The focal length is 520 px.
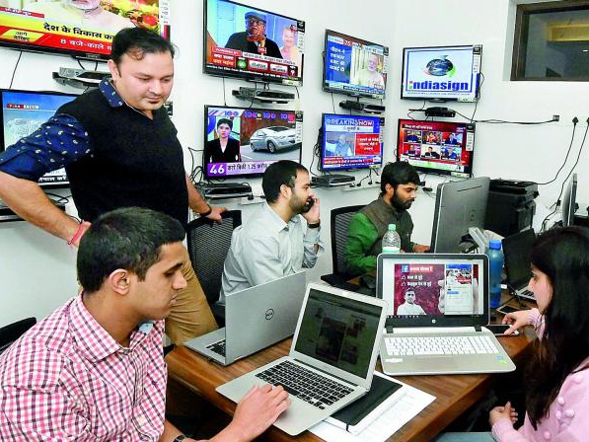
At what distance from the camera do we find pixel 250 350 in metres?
1.57

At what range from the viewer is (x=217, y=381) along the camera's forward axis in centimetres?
143

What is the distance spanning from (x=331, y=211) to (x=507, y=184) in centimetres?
129

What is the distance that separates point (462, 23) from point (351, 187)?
5.41ft

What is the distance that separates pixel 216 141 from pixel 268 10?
1.02 meters

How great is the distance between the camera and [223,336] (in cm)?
169

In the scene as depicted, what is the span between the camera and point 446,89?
4.38 meters

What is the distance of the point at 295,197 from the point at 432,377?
108 cm

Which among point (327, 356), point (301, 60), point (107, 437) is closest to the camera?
point (107, 437)

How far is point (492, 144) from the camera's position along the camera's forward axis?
170 inches

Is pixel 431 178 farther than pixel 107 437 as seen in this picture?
Yes

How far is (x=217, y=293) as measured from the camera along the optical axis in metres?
2.72

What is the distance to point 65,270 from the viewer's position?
8.90ft

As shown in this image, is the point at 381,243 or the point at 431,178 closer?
the point at 381,243

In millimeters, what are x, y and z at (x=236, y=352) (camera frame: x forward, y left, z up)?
(1533, 170, -386)

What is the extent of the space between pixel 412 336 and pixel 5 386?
1.22 metres

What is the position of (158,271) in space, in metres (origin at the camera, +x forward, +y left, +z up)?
(1.12, 0.29, -0.11)

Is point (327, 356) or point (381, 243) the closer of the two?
point (327, 356)

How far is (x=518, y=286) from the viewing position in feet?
7.70

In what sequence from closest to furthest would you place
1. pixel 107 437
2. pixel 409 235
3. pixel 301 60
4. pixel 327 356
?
pixel 107 437 → pixel 327 356 → pixel 409 235 → pixel 301 60

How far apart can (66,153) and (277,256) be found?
3.05 feet

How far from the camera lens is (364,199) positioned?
475cm

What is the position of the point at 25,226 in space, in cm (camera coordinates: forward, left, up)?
(251, 128, -3)
